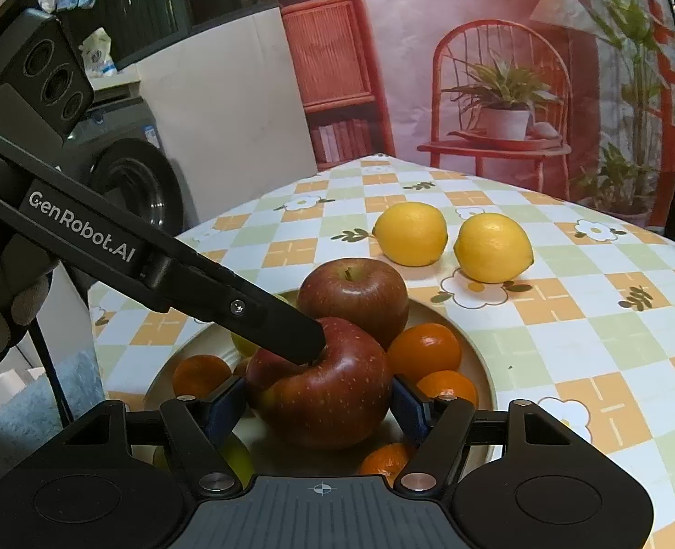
Input: is the shallow bowl located at (478, 373) closer than 10 centimeters to the camera
Output: nope
Input: I want the one farther from the camera, the red apple located at (334, 375) or the point at (104, 53).
Output: the point at (104, 53)
Input: Is the point at (526, 58) nearer the camera than the point at (570, 417) is?
Output: nope
Input: What's the distance to the point at (367, 65) from the camera position?
Output: 73.0 centimeters
Input: Distance of the point at (555, 317) from the lens?
Output: 21.5 centimeters
Input: What distance is the point at (608, 247) from the camera at?
Output: 27.8 centimeters
